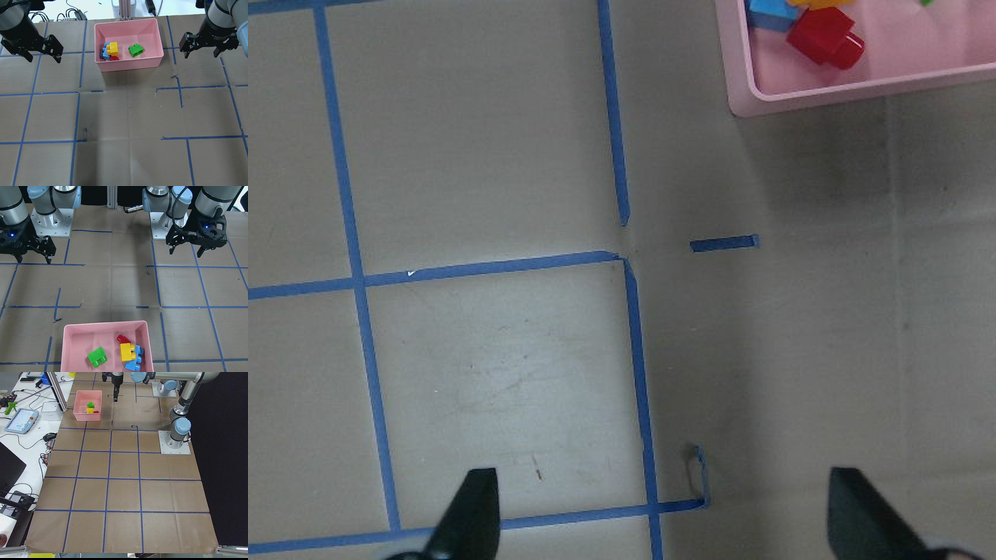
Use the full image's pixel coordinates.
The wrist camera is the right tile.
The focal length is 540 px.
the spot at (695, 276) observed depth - 484 mm
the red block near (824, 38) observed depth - 440 mm
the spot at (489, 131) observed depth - 469 mm
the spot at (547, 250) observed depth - 480 mm
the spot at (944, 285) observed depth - 487 mm
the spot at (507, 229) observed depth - 478 mm
